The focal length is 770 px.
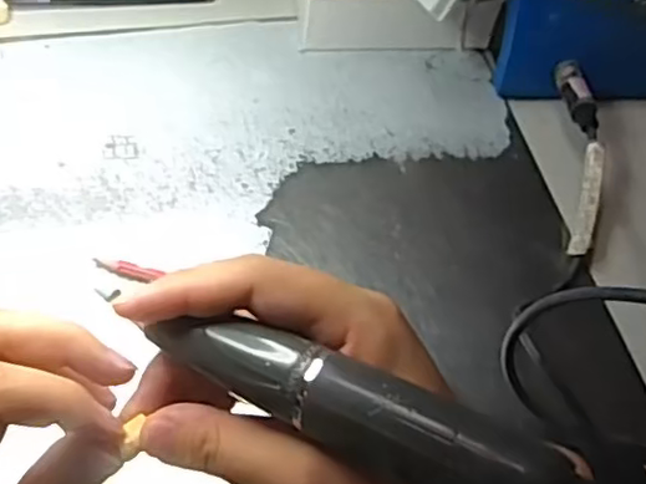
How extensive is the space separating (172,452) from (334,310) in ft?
0.23

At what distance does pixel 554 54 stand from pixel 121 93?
266 mm

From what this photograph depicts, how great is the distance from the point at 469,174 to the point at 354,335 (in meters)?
0.25

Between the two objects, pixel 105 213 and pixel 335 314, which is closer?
pixel 335 314

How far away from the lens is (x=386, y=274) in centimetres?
41.0

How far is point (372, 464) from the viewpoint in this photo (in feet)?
0.72

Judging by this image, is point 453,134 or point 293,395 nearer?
point 293,395

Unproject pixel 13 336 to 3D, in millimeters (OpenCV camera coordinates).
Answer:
(-102, 31, 244)

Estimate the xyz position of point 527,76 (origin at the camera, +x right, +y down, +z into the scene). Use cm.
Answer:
(12.3, -10.0, 49.2)

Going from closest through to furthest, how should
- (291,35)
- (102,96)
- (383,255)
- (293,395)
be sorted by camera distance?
1. (293,395)
2. (383,255)
3. (102,96)
4. (291,35)

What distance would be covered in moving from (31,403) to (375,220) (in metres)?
0.24

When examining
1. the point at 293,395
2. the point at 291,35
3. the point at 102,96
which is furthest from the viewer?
the point at 291,35

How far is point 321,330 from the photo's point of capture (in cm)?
24.4

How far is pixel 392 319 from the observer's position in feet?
0.82

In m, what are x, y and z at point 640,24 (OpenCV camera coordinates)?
(0.191, -0.131, 0.495)

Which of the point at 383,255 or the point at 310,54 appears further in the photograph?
the point at 310,54

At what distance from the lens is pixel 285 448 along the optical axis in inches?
9.20

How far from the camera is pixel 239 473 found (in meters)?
0.24

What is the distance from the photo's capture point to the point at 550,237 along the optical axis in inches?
17.62

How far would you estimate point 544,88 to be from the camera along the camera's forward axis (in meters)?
0.49

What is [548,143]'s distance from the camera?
49.1 cm

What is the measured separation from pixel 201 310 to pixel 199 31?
1.068 feet

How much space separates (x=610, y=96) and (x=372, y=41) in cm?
15.5
